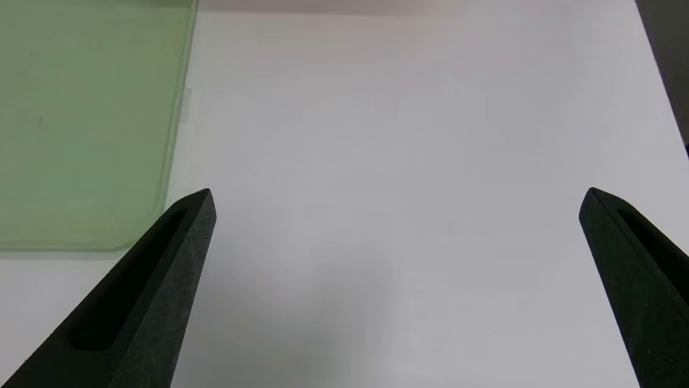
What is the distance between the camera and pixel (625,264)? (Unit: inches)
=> Roughly 3.8 inches.
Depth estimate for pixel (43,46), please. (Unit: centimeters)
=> That's 39.2 centimeters.
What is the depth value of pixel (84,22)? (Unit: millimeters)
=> It's 404 millimeters away.
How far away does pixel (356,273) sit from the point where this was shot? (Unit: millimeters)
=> Close to 322 millimeters.
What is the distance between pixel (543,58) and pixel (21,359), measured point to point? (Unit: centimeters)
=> I'd say 44.6 centimeters.
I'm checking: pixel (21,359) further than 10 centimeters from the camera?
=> yes
